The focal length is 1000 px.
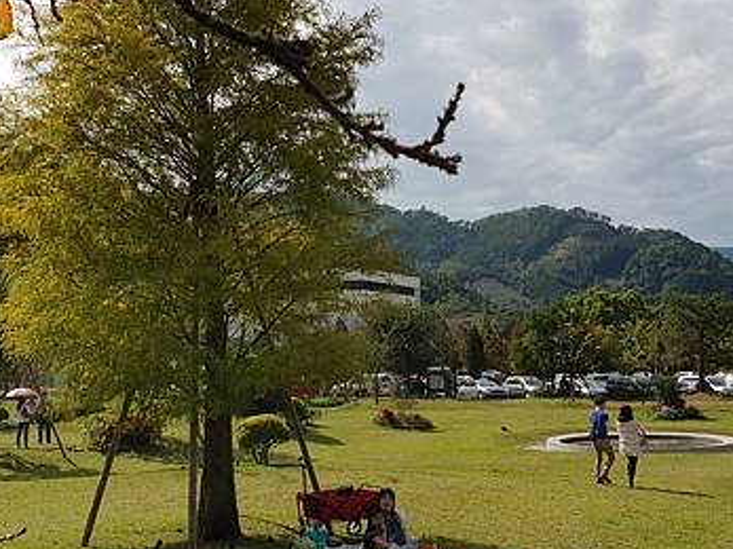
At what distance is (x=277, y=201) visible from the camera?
48.3 feet

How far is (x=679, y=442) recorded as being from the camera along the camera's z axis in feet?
97.4

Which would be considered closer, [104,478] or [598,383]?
[104,478]

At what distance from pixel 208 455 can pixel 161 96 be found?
5.36 metres

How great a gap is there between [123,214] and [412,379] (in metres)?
61.3

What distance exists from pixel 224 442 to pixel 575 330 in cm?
4965

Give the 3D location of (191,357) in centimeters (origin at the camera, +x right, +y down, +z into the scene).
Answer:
(-231, 110, 1343)

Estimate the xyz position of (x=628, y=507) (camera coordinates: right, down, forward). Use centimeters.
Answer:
(476, 423, 1807)

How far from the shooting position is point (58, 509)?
18.7 meters

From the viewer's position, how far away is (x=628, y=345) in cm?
6570

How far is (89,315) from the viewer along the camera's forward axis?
44.2 feet

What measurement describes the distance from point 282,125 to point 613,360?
55.8m

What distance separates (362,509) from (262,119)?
5871mm

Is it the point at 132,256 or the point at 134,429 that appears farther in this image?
the point at 134,429

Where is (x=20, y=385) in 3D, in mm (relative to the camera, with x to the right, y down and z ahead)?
(-13315, 4248, 39567)

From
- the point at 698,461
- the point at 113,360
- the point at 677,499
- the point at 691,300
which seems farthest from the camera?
the point at 691,300

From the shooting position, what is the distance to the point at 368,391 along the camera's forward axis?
70663 mm

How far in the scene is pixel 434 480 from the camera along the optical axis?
2217 centimetres

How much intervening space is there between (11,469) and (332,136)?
1658 cm

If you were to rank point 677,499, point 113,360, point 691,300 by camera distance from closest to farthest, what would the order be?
point 113,360 → point 677,499 → point 691,300

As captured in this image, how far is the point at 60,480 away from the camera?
23.9 meters

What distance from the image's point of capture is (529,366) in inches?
2753

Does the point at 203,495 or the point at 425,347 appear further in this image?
the point at 425,347
